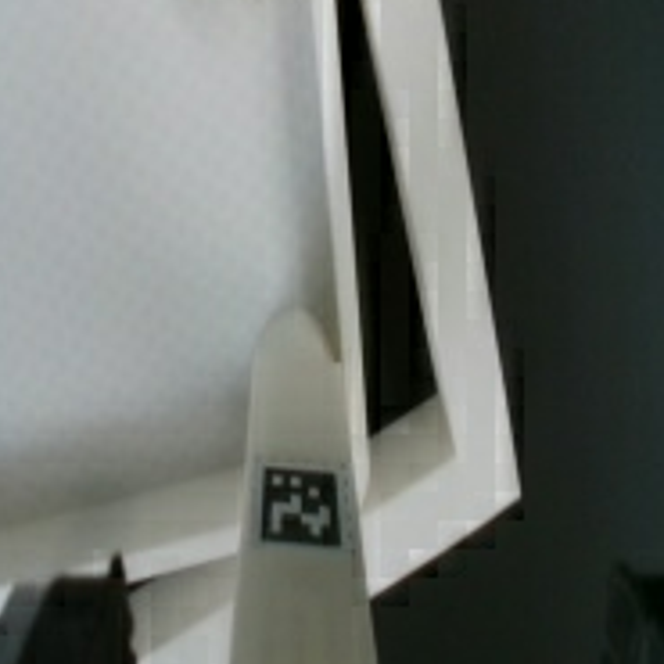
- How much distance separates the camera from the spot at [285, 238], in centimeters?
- Maybe 21.4 centimeters.
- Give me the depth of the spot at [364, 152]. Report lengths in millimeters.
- Around 210 millimeters.
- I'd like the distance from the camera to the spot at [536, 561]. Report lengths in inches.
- 10.0 inches, roughly.
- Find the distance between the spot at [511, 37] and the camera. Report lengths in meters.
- About 0.206 meters.
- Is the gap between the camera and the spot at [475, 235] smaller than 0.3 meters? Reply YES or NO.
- YES
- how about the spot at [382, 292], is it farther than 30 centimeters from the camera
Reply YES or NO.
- NO
